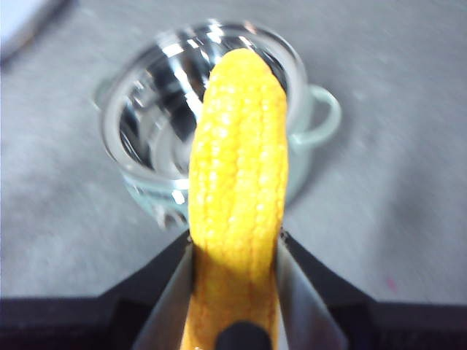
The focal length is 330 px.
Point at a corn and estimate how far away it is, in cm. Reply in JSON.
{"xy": [238, 153], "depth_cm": 10.9}
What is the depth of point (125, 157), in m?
0.35
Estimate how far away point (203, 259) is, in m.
0.12
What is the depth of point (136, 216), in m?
0.46
